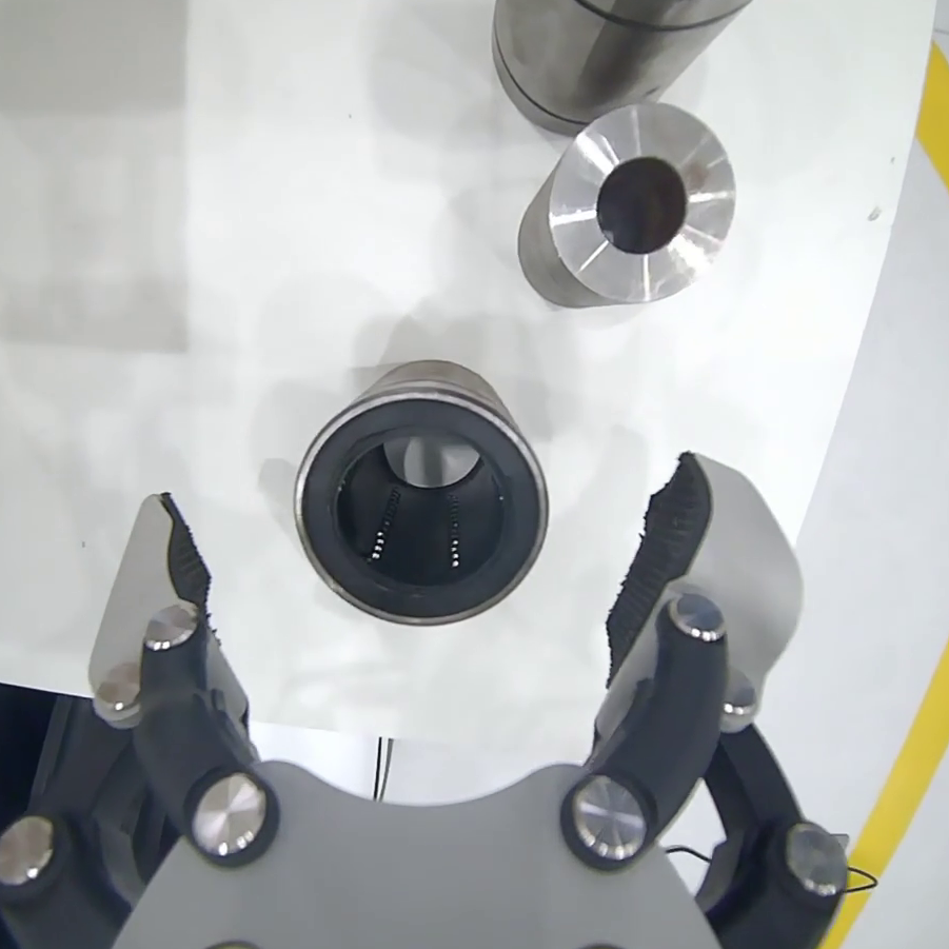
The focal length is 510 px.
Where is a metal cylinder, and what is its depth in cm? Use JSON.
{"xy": [419, 492], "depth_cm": 16.5}
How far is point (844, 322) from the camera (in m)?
0.145
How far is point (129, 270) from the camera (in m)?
0.155
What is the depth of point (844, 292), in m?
0.143
